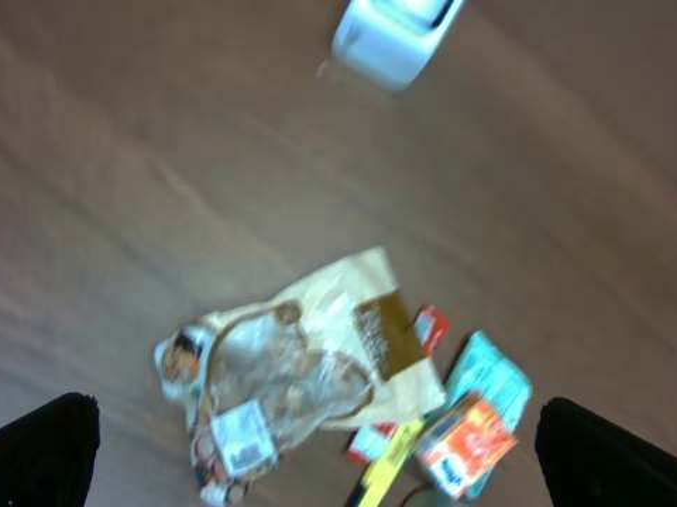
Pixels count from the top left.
| the white barcode scanner near column 391, row 30 up/down offset (gripper frame) (meters) | up by 0.083 |
| the white barcode scanner near column 391, row 30 left or right of hand | right |
| forward reach from the gripper tips to the white barcode scanner near column 391, row 30 (meters) | 0.388 |
